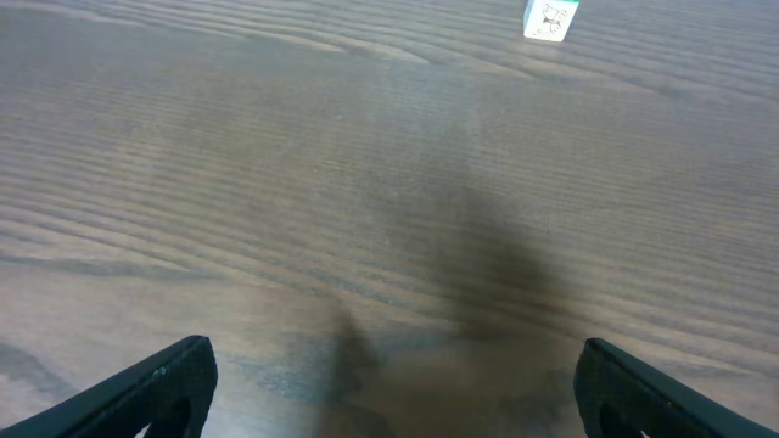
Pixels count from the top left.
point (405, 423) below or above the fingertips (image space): below
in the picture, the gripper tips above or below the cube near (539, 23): below
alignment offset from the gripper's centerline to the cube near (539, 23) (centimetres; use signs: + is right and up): 10.8, 7.4
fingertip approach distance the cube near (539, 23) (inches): 9.9
